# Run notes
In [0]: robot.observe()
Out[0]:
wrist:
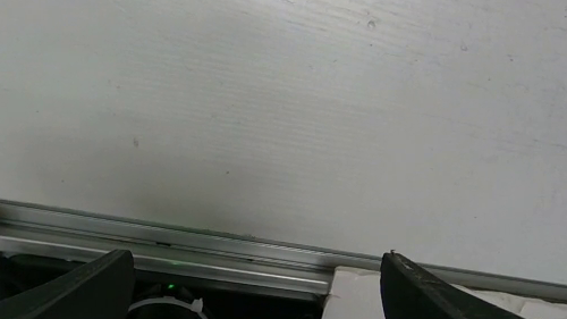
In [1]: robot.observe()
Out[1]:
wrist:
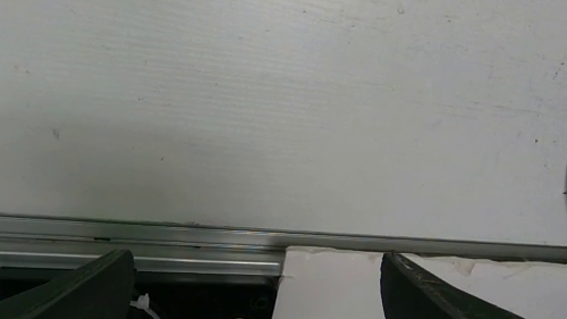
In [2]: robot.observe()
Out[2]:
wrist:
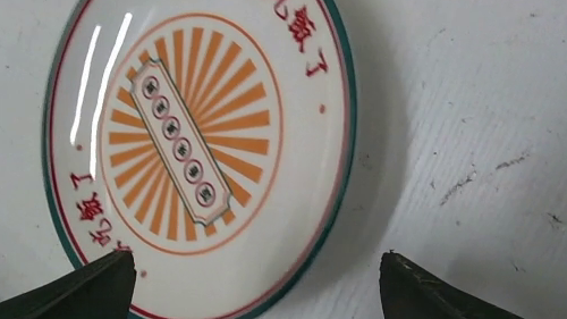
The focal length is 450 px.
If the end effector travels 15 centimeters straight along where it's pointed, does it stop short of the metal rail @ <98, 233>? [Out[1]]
nope
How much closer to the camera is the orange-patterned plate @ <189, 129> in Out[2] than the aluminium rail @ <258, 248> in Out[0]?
4.2 centimeters
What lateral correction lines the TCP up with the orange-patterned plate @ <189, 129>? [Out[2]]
left by 3.9 centimeters
